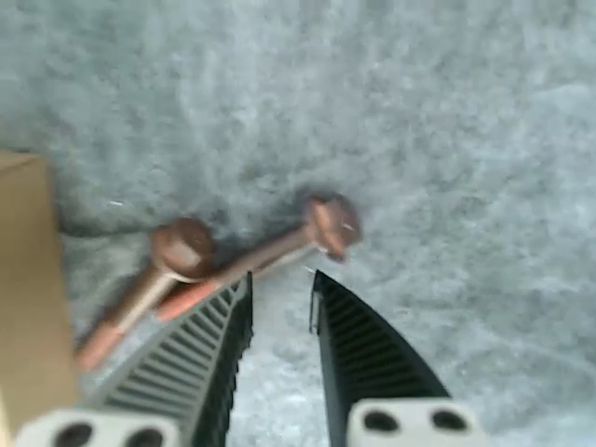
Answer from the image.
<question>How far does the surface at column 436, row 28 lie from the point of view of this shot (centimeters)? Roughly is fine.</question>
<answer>About 10 centimeters</answer>
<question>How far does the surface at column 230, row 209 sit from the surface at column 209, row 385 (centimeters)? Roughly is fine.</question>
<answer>About 6 centimeters</answer>
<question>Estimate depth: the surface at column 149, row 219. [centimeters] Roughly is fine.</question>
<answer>About 14 centimeters</answer>
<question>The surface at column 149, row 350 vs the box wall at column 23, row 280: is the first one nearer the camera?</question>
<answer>Yes</answer>
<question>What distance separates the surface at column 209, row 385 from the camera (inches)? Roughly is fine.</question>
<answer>About 3 inches</answer>
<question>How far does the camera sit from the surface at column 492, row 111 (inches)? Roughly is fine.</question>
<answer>About 4 inches</answer>
